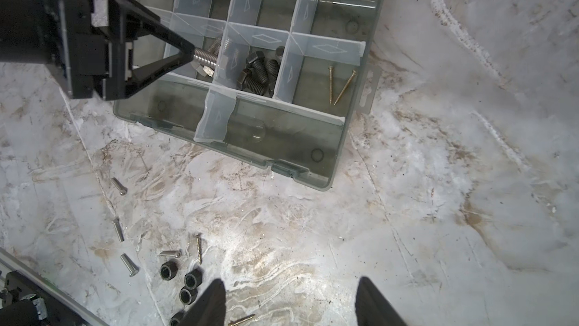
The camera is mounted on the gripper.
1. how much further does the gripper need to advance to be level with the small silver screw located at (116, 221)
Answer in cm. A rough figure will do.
22 cm
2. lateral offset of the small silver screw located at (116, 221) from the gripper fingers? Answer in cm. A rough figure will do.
27 cm left
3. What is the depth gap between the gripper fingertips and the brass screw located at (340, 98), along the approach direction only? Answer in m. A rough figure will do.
0.20 m
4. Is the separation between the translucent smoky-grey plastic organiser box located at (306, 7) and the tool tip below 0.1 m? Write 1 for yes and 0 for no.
0
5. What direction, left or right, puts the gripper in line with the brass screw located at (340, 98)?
right
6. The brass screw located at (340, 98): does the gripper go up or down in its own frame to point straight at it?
up
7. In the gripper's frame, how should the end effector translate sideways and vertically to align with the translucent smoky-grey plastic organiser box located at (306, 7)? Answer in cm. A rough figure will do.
2 cm right, 11 cm up
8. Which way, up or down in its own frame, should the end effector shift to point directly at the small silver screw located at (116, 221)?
down
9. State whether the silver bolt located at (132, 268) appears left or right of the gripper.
left
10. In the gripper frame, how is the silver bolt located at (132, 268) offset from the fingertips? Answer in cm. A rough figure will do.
24 cm left, 21 cm down, 19 cm forward
